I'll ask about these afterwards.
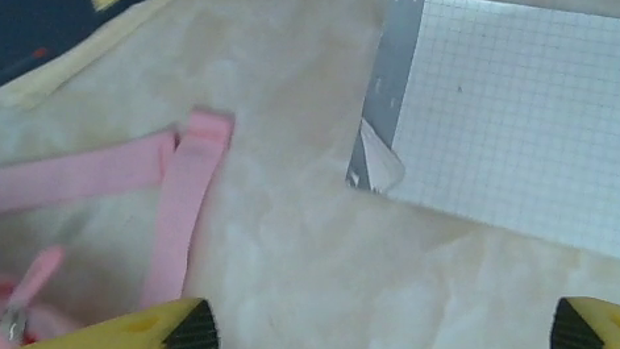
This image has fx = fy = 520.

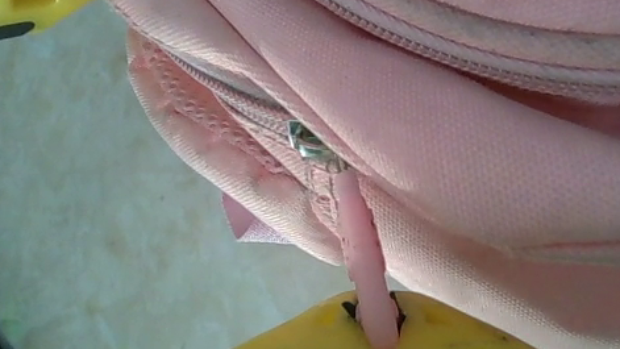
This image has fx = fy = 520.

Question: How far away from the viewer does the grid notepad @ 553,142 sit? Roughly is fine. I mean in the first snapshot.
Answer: 8 inches

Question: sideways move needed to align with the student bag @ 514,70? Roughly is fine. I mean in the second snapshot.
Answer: right: 1 inch

